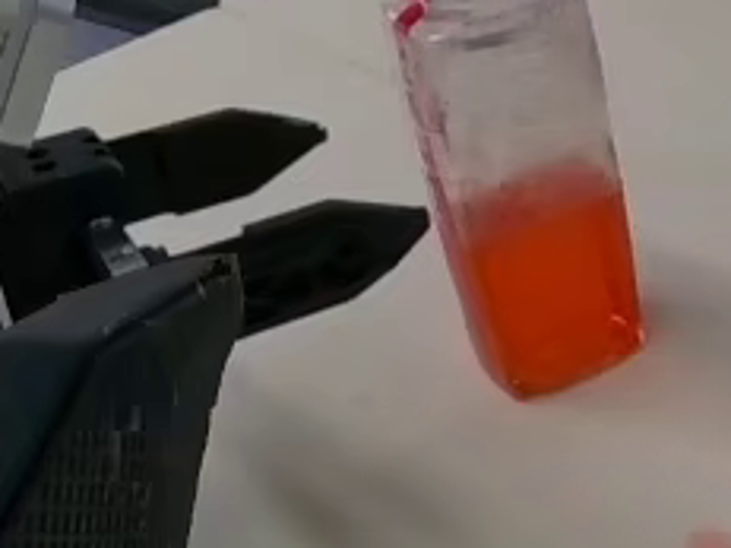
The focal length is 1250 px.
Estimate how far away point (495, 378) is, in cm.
40.9
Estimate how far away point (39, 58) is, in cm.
27.6
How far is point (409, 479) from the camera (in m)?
0.38
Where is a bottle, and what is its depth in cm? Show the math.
Location: (498, 49)
Endpoints: (424, 157), (606, 116)
Apparent span = √((606 - 424)² + (157 - 116)²) = 187 px
Real span ≈ 5.5 cm
Depth = focal length × real span / apparent span = 1250 × 5.5 / 187 = 36.8 cm
